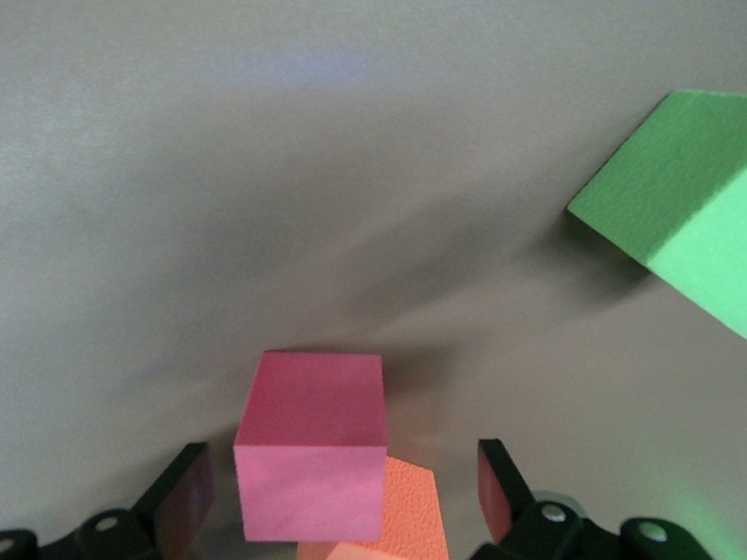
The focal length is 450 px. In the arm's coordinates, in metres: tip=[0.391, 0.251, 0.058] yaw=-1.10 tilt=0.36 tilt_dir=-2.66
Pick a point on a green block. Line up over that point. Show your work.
Green block: at (681, 204)
Where the gripper would land: (351, 344)
Gap right in the picture ≈ 0.106 m
Gap up in the picture ≈ 0.085 m
Picture right, in the arm's axes = (cos(yaw), sin(yaw)) = (cos(-1.10), sin(-1.10)) = (0.454, -0.891)
Picture up, in the arm's axes = (-sin(yaw), cos(yaw)) = (0.891, 0.454)
Move = gap right × picture right + gap up × picture up = 0.106 × (0.454, -0.891) + 0.085 × (0.891, 0.454) = (0.124, -0.056) m
Target = tip + move = (0.391, 0.251) + (0.124, -0.056) = (0.515, 0.195) m
Length of the move = √(0.124² + (-0.056)²) = 0.136 m
Lined up before the move (within 0.02 m)? 0.136 ≥ 0.02, so no
